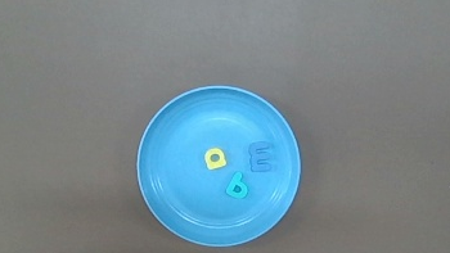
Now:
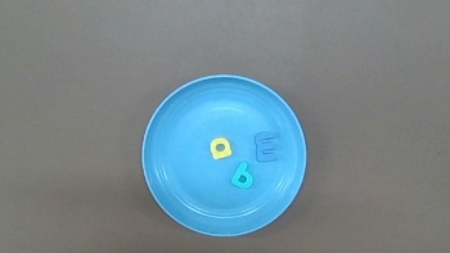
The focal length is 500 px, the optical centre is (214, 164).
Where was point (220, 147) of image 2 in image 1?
[215, 157]
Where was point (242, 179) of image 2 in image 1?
[237, 189]
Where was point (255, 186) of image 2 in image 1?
[249, 196]
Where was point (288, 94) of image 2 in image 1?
[282, 104]
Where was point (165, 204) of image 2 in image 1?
[160, 215]
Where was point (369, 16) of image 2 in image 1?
[362, 27]
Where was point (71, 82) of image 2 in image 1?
[67, 94]
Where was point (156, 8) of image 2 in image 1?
[150, 20]
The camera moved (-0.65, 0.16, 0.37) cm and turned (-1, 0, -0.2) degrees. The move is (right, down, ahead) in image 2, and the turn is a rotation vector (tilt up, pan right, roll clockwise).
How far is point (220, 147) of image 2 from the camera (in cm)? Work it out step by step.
Match in image 1: (215, 157)
Lens distortion: small
Without the rotation = (215, 157) rotated by (1, 0, 0.2) degrees = (215, 148)
Shift in x = 215 - 220 = -5 px, too small to triangulate
Depth ~ 61.4 cm
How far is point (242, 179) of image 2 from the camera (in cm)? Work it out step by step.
Match in image 1: (237, 189)
Lens distortion: small
Without the rotation = (237, 189) rotated by (1, 0, 0.2) degrees = (237, 180)
Shift in x = 237 - 242 = -5 px, too small to triangulate
Depth ~ 61.9 cm
